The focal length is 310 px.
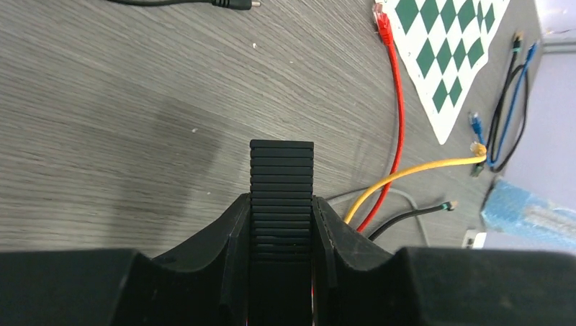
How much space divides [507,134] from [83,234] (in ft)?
2.710

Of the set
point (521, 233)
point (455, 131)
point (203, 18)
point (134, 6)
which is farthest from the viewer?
point (521, 233)

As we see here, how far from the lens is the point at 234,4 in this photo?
0.636ft

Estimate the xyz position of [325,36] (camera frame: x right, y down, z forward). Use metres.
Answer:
(0.031, -0.107, 0.260)

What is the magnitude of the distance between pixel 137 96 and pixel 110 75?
0.054 feet

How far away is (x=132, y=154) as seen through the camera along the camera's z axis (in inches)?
6.95

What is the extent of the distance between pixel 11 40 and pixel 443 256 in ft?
0.593

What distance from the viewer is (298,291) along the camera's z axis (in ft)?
0.405

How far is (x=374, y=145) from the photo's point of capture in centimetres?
34.7

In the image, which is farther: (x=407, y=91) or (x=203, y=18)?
(x=407, y=91)

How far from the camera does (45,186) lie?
0.152 metres

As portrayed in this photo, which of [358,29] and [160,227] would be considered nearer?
[160,227]

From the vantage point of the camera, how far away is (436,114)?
17.19 inches

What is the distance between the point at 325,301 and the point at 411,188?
0.397 m

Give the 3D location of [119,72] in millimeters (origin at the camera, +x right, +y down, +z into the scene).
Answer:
(-90, -48, 163)

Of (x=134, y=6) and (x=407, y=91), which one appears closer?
(x=134, y=6)

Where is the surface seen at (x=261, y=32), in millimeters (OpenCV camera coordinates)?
(-19, -92, 217)

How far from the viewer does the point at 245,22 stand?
0.682 ft

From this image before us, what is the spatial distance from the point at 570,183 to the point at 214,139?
872 millimetres

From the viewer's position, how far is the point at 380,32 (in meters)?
0.308

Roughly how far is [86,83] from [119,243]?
92 mm

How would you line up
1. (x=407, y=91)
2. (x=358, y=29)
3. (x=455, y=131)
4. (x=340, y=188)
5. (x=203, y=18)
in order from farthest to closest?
(x=455, y=131) → (x=407, y=91) → (x=340, y=188) → (x=358, y=29) → (x=203, y=18)

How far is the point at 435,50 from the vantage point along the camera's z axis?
39.4 cm
